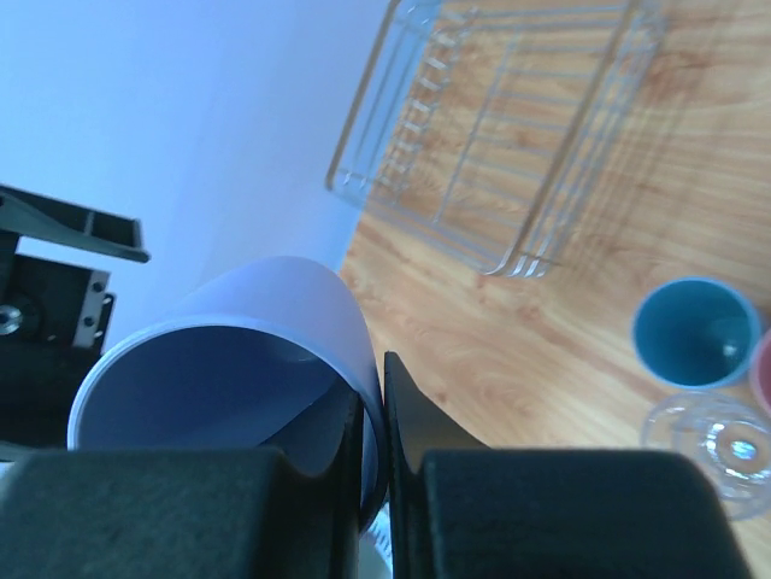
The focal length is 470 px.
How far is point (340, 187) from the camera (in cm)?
87.5
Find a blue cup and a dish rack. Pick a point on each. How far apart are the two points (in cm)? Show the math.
Blue cup: pixel (696, 331), depth: about 37.8 cm
Dish rack: pixel (488, 111), depth: about 64.7 cm
Gap across the image: about 30.1 cm
Depth gap = 64.7 - 37.8 = 26.9 cm
Distance = sqrt(gap across the image^2 + depth gap^2) = sqrt(30.1^2 + 26.9^2) = 40.4 cm
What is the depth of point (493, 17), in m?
0.670
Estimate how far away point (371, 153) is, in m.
0.852
